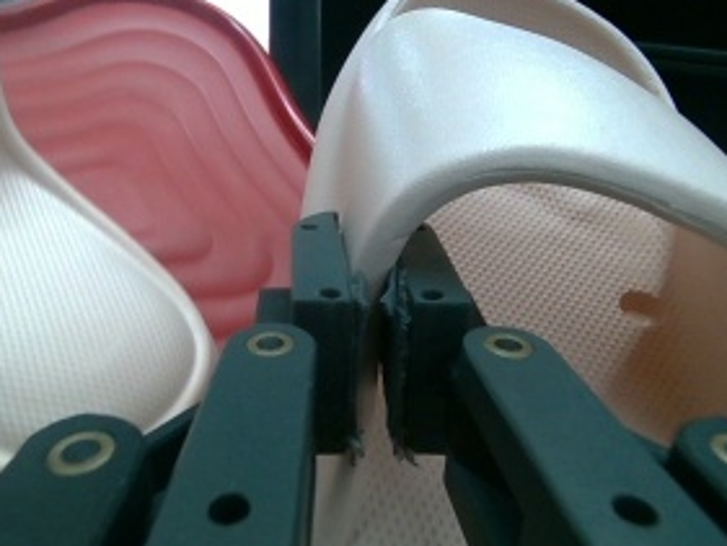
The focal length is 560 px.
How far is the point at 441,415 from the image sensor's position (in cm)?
8.9

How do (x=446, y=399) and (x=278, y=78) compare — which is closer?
(x=446, y=399)

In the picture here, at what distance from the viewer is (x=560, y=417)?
0.07 meters

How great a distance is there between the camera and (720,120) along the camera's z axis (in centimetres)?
99.8

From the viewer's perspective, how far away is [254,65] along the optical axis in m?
0.32

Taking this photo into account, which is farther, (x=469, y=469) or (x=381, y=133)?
(x=381, y=133)

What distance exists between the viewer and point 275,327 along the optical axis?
0.262 ft

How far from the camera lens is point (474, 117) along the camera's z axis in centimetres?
10.4

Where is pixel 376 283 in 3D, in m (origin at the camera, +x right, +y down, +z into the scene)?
(0.002, 0.002, 0.099)

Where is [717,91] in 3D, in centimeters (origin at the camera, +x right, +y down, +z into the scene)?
(59.0, -30.3, 98.1)

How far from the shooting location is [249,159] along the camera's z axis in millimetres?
280

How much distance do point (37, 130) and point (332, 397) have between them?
22.1 cm

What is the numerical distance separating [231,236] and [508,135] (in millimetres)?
177

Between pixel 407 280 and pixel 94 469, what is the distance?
5.3 cm

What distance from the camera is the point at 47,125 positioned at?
0.788ft

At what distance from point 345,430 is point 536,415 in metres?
0.03

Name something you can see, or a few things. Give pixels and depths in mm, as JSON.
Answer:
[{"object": "red stand", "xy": [174, 146], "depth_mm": 265}]

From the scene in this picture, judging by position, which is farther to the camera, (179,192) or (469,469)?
(179,192)
